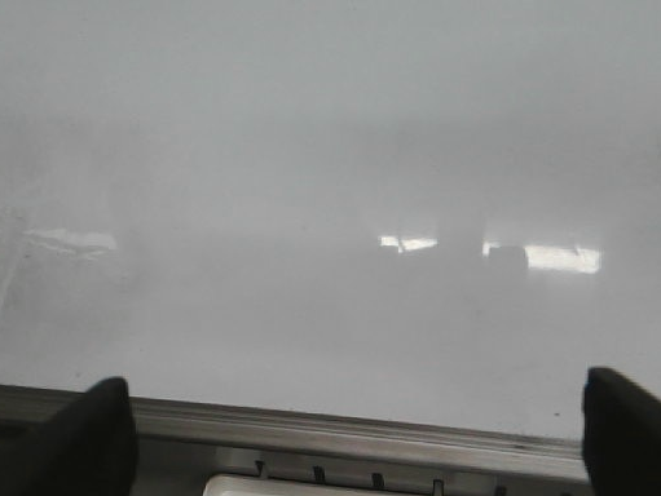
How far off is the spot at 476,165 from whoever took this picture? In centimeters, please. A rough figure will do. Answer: 29 cm
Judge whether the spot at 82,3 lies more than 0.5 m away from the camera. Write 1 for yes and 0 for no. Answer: 0
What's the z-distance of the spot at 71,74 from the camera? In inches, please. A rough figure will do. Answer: 13 in
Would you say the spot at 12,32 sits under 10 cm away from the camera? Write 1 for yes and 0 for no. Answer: 0
